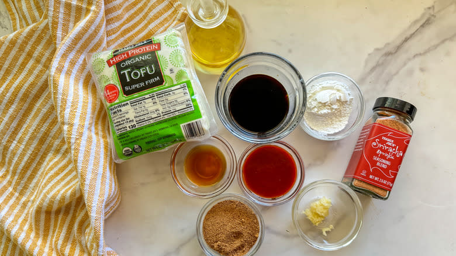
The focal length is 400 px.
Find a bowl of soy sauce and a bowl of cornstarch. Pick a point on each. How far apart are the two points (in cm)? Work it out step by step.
Bowl of soy sauce: pixel (261, 97), depth ≈ 41.2 cm
Bowl of cornstarch: pixel (332, 106), depth ≈ 42.5 cm
Offset in the image plane ≈ 7.8 cm
Depth offset = 42.5 - 41.2 = 1.3 cm
Distance = √(offset in the image plane² + depth offset²) = √(7.8² + 1.3²) = 7.9 cm
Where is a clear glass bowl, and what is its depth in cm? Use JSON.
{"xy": [269, 69], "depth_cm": 43.5}
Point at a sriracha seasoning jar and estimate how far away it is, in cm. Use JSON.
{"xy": [380, 148], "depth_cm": 40.6}
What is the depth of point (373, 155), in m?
0.407
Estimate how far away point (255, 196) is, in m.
0.436
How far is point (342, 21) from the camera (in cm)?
45.5
